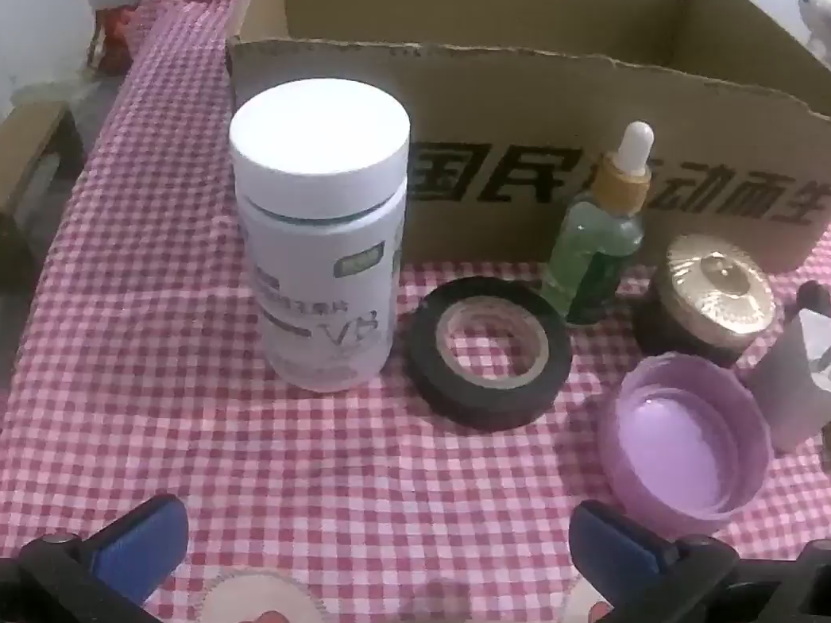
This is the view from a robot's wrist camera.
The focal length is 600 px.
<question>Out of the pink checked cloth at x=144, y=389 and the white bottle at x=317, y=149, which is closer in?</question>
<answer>the white bottle</answer>
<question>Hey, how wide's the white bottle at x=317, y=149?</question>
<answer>1.8 inches</answer>
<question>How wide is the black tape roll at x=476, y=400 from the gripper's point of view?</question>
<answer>2.4 inches</answer>
